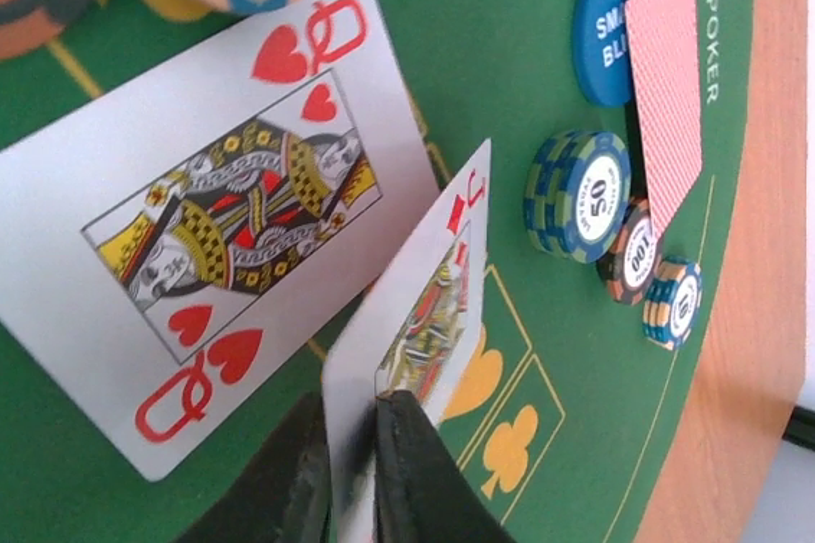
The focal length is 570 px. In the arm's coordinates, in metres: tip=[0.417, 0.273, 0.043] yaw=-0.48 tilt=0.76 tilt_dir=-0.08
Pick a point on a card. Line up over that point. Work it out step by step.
Card: pixel (170, 236)
Where the gripper would land: (272, 366)
Offset right in the picture ≈ -0.021 m
Offset up in the picture ≈ 0.031 m
Picture right, in the arm's axes = (cos(yaw), sin(yaw)) = (cos(-0.48), sin(-0.48)) = (0.887, -0.462)
Picture up, in the arm's axes = (-sin(yaw), cos(yaw)) = (0.462, 0.887)
Move = offset right * picture right + offset up * picture up = -0.021 * (0.887, -0.462) + 0.031 * (0.462, 0.887) = (-0.004, 0.037) m
Target = tip + move = (0.417, 0.273) + (-0.004, 0.037) = (0.413, 0.310) m
Distance to move = sqrt((-0.004)^2 + 0.037^2) = 0.037 m
Lined up before the move (within 0.02 m)? 0.037 >= 0.02, so no
